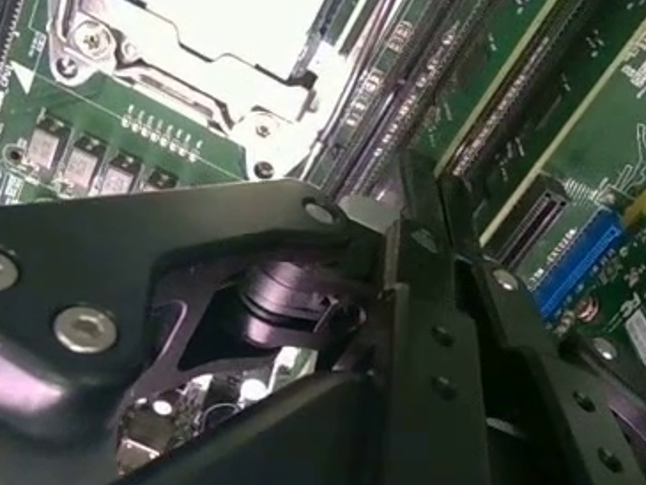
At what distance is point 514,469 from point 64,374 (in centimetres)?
5.5

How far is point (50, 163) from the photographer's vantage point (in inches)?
7.58

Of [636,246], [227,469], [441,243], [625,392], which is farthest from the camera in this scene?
[636,246]

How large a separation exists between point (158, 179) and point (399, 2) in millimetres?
81

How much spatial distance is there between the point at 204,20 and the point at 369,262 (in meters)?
0.08

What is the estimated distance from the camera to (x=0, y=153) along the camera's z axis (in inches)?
7.78

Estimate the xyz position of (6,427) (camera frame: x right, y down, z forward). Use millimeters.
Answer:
(-31, 18, 71)

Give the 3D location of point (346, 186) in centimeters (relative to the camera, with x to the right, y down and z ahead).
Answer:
(0.6, -1.5, 18.8)

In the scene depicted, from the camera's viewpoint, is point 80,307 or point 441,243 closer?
point 80,307

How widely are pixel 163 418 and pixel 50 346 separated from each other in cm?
17.2

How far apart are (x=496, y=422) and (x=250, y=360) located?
39 mm

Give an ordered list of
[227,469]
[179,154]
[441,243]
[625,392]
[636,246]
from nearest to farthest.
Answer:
[227,469], [625,392], [441,243], [636,246], [179,154]

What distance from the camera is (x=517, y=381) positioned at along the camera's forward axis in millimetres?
102

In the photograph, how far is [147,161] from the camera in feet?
0.63

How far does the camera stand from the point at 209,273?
0.10 m

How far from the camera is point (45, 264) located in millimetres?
80

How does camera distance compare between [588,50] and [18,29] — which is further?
[18,29]

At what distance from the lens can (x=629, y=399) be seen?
4.38 inches

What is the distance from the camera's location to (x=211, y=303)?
11.3 centimetres

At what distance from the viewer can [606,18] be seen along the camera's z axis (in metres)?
0.15

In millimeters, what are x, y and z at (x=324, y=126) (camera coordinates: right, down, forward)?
(1, -30, 180)

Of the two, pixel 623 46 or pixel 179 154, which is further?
pixel 179 154
